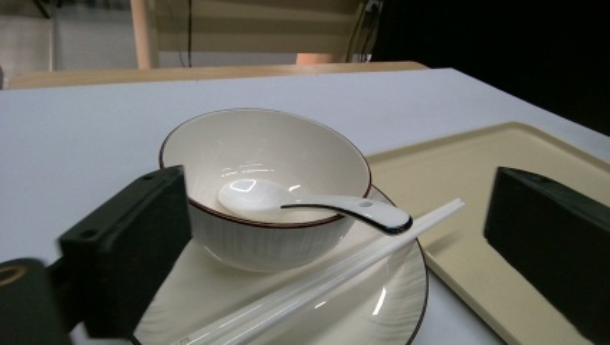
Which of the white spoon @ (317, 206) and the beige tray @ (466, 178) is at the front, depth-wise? The white spoon sits closer.
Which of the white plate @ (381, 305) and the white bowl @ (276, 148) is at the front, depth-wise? The white plate sits closer.
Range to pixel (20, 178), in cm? Maybe 22.3 cm.
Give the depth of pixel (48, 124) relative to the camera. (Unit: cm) Around 28.0 cm.
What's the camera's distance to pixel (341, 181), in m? Depth: 0.200 m.
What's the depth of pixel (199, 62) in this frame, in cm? 155.3 cm.
